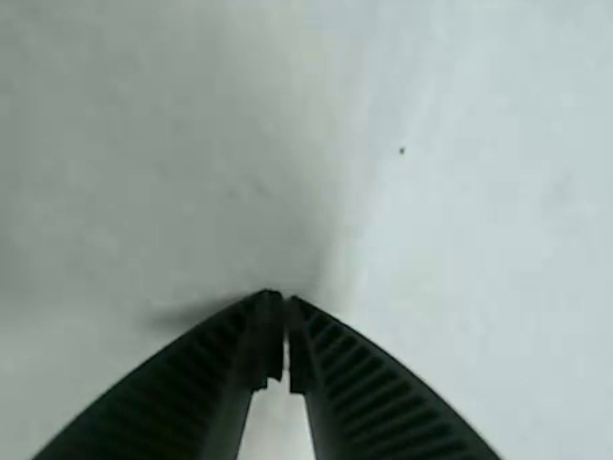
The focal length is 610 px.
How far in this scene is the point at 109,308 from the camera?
14.5 cm

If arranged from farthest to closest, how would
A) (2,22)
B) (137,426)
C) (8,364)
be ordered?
(8,364) → (2,22) → (137,426)

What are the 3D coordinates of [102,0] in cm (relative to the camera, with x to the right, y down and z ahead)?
(-4.1, -4.6, 12.2)

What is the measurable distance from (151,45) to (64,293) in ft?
0.20

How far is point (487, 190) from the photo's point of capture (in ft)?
0.46

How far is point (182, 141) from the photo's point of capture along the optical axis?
0.13m

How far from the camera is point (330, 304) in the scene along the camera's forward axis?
5.80 inches

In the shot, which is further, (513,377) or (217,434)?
(513,377)

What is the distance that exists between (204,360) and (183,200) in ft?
0.14

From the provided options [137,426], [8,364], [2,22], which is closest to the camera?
[137,426]

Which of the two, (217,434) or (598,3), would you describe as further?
(598,3)

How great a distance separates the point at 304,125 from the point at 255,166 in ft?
0.05

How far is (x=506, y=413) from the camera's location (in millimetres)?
161

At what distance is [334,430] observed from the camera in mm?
94

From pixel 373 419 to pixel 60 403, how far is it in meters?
0.09

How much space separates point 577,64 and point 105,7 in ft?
0.32

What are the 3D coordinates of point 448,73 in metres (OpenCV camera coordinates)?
(0.030, -0.033, 0.130)

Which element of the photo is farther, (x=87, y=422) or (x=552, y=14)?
(x=552, y=14)

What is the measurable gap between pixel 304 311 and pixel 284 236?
19mm

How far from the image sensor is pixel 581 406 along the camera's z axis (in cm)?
16.2

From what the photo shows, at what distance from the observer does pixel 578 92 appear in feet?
0.43

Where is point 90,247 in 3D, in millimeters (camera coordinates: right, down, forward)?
(-49, 4, 139)

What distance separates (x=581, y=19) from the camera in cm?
12.7
